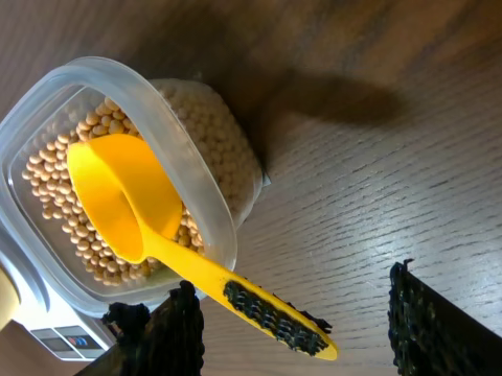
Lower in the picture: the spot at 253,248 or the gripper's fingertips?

The gripper's fingertips.

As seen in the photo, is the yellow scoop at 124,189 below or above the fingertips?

Above.

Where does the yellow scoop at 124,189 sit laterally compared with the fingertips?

Left 0.068 meters.

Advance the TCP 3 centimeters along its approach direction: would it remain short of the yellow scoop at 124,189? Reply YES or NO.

YES.

